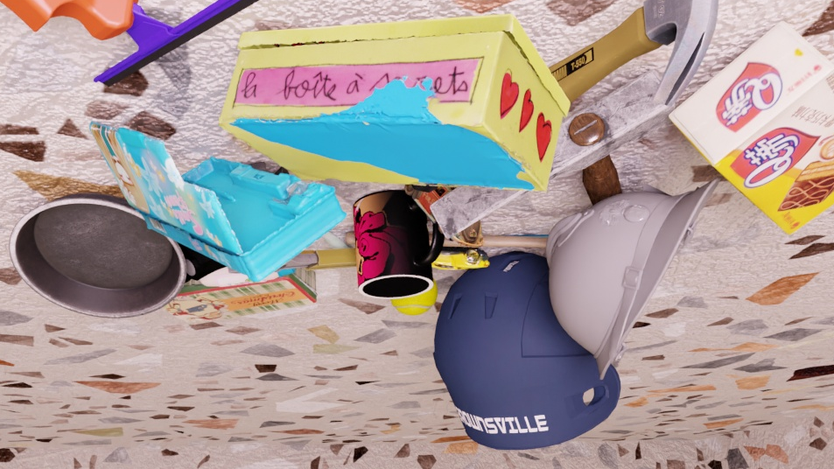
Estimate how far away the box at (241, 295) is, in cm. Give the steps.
Endpoints: (166, 307), (314, 286)
Physical span: about 20.1 cm
Span in pixels = sqrt((314 - 166)^2 + (307 - 286)^2) = 149 px
Focal length: about 800 px
Depth = focal length * physical span / span in pixels = 800 * 20.1 / 149 = 107.9 cm
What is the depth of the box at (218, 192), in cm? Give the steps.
Endpoints: (97, 144), (346, 215)
Physical span: about 21.2 cm
Span in pixels = sqrt((346 - 97)^2 + (215 - 144)^2) = 259 px
Depth = focal length * physical span / span in pixels = 800 * 21.2 / 259 = 65.5 cm
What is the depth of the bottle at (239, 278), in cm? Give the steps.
Endpoints: (200, 283), (318, 258)
Physical span: about 14.6 cm
Span in pixels = sqrt((318 - 200)^2 + (283 - 258)^2) = 121 px
Depth = focal length * physical span / span in pixels = 800 * 14.6 / 121 = 96.5 cm
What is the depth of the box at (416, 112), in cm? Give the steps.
Endpoints: (228, 88), (569, 106)
Physical span: about 24.3 cm
Span in pixels = sqrt((569 - 228)^2 + (106 - 88)^2) = 341 px
Depth = focal length * physical span / span in pixels = 800 * 24.3 / 341 = 57.0 cm
